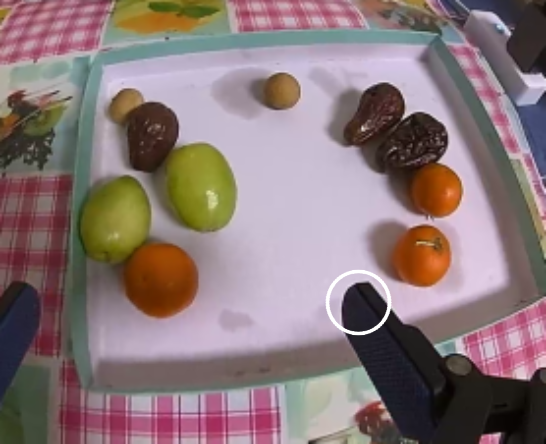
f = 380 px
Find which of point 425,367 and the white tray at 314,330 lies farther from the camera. The white tray at 314,330
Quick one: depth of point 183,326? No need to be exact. 201 mm
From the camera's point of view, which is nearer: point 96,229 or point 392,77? Point 96,229
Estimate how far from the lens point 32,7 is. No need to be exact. 305 mm
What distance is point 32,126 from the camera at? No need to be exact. 244 mm
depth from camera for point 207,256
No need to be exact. 218 mm
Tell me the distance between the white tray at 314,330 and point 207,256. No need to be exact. 76 mm
